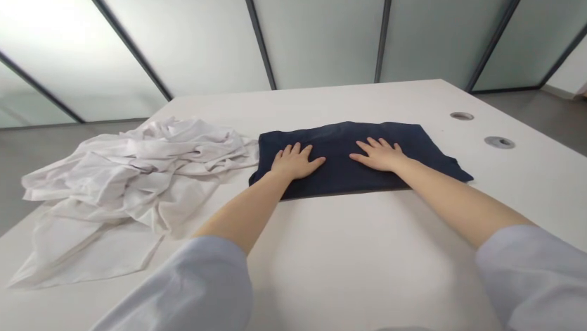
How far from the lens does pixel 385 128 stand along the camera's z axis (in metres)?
0.589

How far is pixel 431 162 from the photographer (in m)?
0.457

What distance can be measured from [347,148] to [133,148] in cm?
45.8

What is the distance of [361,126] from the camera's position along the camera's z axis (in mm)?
601

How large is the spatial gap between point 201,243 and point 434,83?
114.9cm

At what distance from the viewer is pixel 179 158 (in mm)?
501

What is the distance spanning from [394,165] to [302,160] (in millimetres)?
203

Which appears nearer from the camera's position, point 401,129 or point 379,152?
point 379,152

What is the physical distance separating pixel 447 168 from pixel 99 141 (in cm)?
76.7

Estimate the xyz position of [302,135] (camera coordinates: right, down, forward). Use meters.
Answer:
(0.029, -0.112, 0.612)

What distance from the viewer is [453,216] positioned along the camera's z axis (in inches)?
12.43

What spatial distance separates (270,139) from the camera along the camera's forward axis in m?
0.597

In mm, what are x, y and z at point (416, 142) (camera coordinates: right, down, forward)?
(322, -77, 523)

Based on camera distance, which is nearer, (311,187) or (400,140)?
(311,187)

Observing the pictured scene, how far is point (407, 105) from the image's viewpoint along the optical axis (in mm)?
725

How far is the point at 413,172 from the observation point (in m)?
0.384

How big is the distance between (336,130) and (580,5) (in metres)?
2.866

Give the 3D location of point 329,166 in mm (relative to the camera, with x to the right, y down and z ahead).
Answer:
(87, 1, 505)

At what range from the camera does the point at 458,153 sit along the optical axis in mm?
478

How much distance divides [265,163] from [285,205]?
5.64 inches
